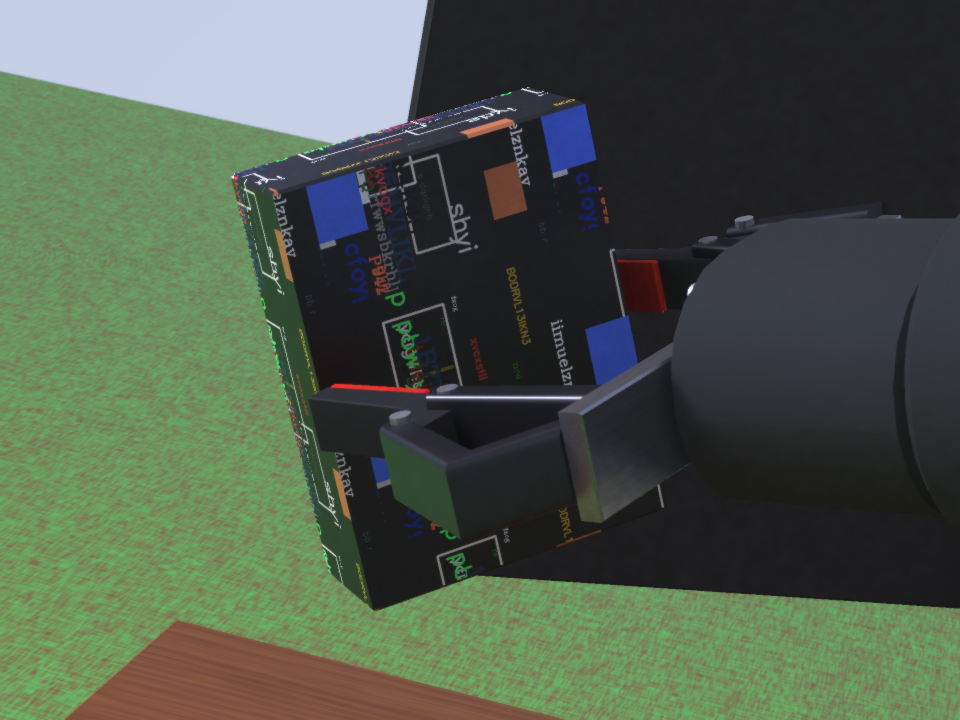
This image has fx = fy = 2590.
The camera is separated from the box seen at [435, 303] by 57.6 centimeters.
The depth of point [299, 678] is 109.0 centimeters.
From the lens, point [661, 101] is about 80.7 centimeters away.
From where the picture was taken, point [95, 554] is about 293.1 centimeters away.
